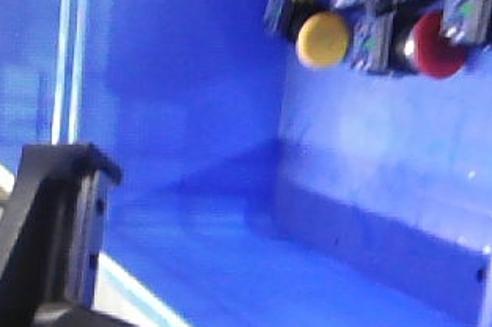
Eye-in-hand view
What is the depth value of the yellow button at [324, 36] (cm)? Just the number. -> 50.4
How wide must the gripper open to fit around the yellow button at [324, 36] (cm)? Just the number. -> 3.5
